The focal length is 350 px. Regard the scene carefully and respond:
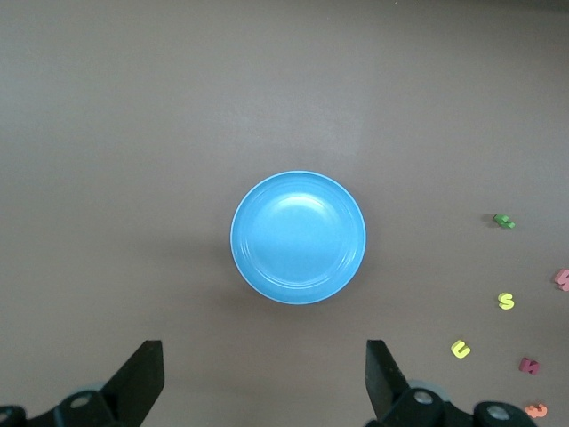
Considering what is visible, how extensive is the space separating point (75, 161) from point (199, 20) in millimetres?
277

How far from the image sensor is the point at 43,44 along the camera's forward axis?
0.492m

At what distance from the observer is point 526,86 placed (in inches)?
19.90

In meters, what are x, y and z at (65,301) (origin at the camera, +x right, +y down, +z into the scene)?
(-0.346, 0.130, 0.532)

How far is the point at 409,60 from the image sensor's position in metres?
0.500

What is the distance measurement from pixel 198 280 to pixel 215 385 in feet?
0.570

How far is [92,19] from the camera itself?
489mm

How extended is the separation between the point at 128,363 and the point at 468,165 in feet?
1.739

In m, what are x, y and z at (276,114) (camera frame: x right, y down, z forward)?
(-0.015, -0.151, 0.506)

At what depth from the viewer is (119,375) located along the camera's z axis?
0.389 feet

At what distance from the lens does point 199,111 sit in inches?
19.85

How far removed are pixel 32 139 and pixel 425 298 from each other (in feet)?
2.108

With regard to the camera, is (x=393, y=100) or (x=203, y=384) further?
(x=203, y=384)

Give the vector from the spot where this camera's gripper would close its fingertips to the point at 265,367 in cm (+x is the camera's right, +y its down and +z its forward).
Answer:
(-2.4, 17.7, 38.2)

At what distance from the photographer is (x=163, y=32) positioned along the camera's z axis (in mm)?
492

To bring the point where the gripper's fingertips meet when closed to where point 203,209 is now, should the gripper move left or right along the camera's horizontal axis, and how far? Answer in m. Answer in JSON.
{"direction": "left", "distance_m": 0.116}

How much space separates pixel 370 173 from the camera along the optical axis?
1.696 feet

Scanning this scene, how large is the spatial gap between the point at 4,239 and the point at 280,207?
1.389 ft

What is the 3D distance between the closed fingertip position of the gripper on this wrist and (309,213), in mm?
361

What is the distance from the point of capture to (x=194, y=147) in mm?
510

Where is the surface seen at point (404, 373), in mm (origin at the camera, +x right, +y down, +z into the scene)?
(189, 250, 549)

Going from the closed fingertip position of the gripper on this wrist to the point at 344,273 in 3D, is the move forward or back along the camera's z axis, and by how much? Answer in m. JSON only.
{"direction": "forward", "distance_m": 0.350}

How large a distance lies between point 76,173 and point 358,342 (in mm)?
505

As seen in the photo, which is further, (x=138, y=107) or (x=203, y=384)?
(x=203, y=384)

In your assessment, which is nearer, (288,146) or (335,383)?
(288,146)
